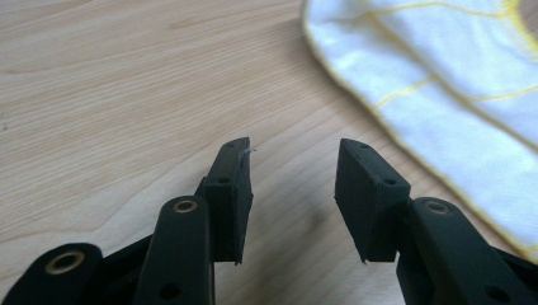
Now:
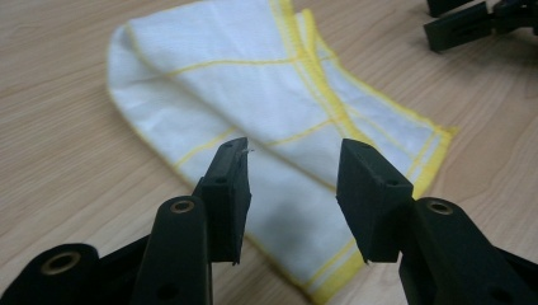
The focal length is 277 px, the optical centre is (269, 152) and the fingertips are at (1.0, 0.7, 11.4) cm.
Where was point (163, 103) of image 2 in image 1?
[359, 44]
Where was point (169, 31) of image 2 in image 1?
out of view
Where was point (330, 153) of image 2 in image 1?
out of view
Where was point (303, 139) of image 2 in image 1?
[519, 98]
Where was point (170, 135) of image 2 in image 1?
[368, 76]
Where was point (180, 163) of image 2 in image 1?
[380, 105]
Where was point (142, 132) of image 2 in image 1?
[337, 70]
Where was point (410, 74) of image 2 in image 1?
out of view
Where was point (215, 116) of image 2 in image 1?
[415, 63]
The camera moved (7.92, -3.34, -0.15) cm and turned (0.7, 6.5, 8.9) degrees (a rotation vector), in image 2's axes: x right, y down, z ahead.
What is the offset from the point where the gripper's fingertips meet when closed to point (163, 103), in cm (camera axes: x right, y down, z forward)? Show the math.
Match in image 1: (359, 44)
Lens distortion: small
With the camera's turn undone = (359, 44) rotated by (-0.7, -6.5, -8.9) degrees = (308, 41)
Shift in x = 308 - 163 = 145 px
Pixels from centre = 308 - 269 = 39 px
Depth = (focal length * move right - pixels from centre * move ahead) / shift = (277 * 7.92 - 39 * (-0.15)) / 145 = (2193.84 - (-5.85)) / 145 = 2199.69 / 145 = 15.2 cm
Right of the camera = (x - centre x) * depth / focal length = (163 - 269) * 15.2 / 277 = -5.8 cm
Down from the camera = (y - centre y) * depth / focal length = (103 - 152) * 15.2 / 277 = -2.7 cm
Offset = (right, down, depth) - fingertips = (-5.8, -2.7, 15.2) - (1.0, 0.7, 11.4) = (-6.8, -3.4, 3.8) cm
Between the fingers? no
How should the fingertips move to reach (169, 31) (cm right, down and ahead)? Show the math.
Match in image 1: out of view, so can't triangulate
Depth ~ 14.0 cm
Right of the camera = (x - centre x) * depth / focal length = (169 - 269) * 14.0 / 277 = -5.1 cm
Down from the camera = (y - centre y) * depth / focal length = (31 - 152) * 14.0 / 277 = -6.1 cm
Offset = (right, down, depth) - fingertips = (-5.1, -6.1, 14.0) - (1.0, 0.7, 11.4) = (-6.1, -6.8, 2.6) cm
Between the fingers? no
